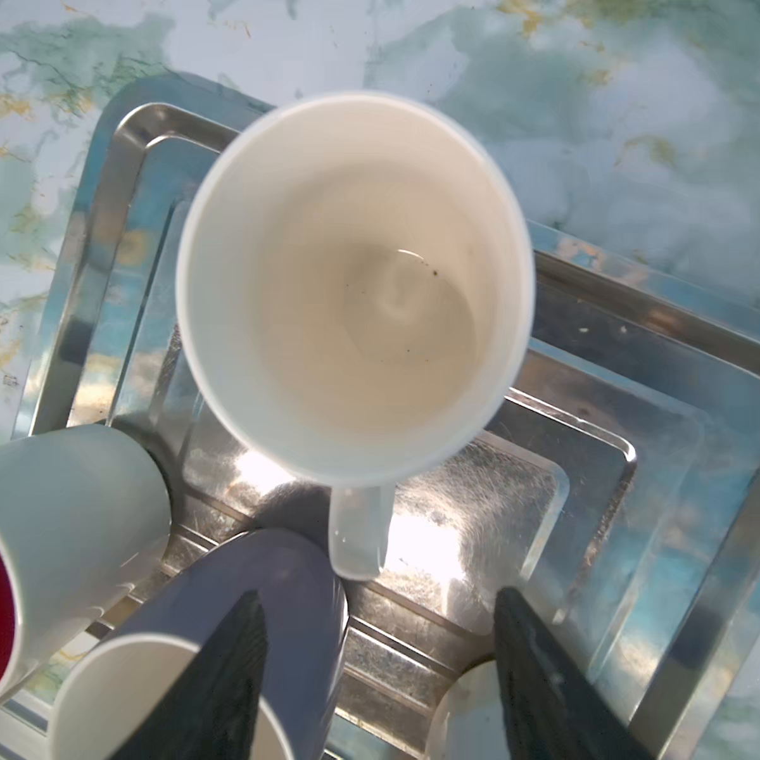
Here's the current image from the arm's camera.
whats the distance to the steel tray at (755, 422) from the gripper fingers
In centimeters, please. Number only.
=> 18.5
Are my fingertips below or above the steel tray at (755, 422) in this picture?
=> below
